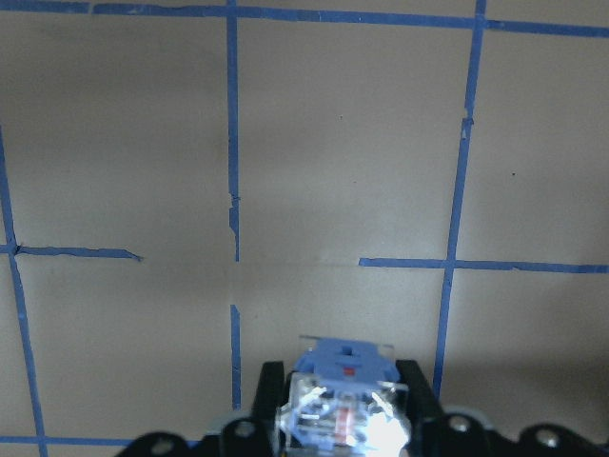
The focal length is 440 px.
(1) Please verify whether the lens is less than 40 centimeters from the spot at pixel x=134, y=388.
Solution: No.
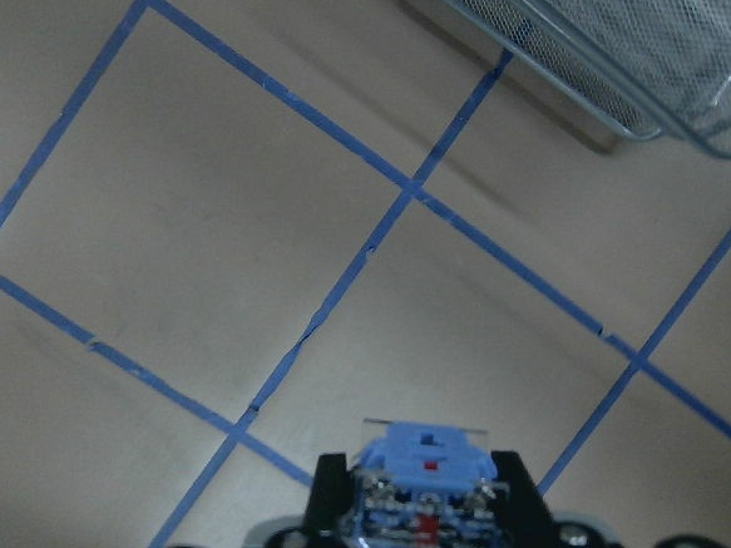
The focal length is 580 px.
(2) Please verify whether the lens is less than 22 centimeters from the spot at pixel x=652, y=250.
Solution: No.
